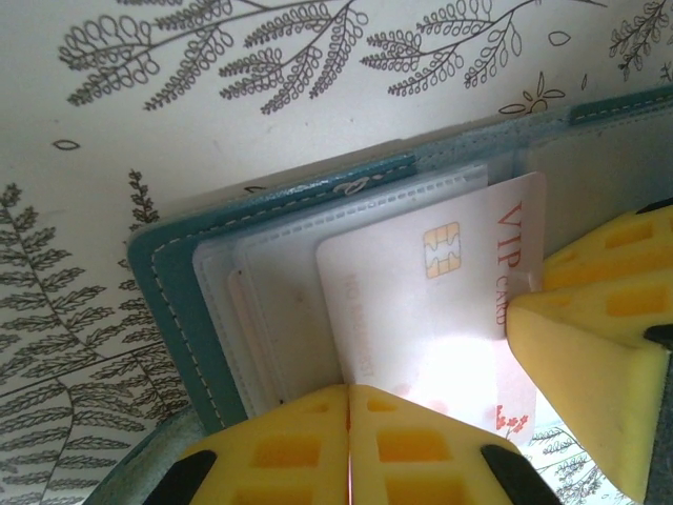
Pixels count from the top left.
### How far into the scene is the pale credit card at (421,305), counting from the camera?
9.0 cm

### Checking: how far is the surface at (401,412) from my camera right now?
7.5 cm

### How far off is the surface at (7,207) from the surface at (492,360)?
10.6 cm

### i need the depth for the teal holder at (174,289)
7.5 cm

